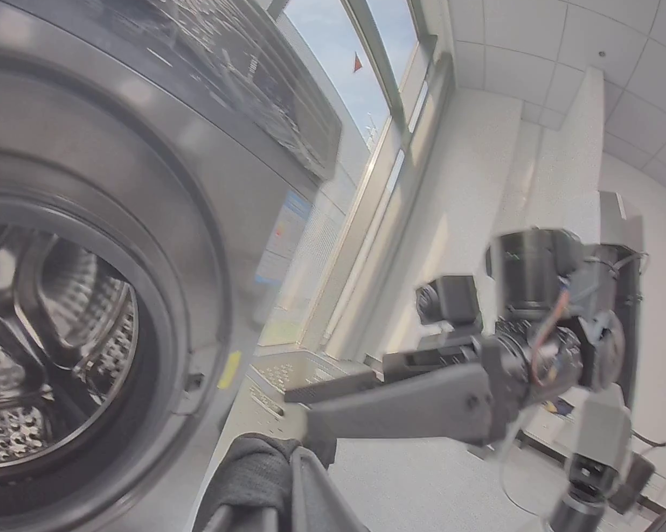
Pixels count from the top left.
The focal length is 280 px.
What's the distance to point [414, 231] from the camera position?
8.0 feet

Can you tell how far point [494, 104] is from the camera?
7.7 feet

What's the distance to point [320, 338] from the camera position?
6.8 feet

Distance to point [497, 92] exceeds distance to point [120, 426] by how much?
6.9 feet

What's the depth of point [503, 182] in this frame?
7.4 feet

